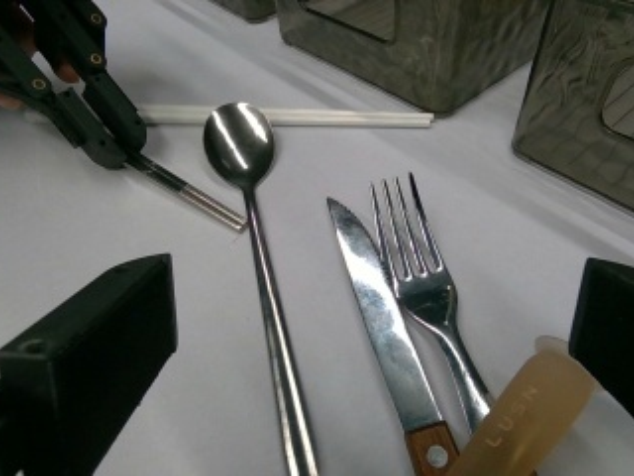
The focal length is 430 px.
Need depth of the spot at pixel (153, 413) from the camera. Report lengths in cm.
Approx. 14.5 centimeters.

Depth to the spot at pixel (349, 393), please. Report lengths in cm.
Approx. 14.1 centimeters.

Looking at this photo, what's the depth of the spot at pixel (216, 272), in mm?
Approx. 181 millimeters.

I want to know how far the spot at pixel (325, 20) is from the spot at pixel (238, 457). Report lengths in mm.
Approx. 237 millimeters.

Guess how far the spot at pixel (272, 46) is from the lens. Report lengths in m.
Approx. 0.309 meters.

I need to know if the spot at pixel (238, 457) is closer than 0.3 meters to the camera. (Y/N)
Y.

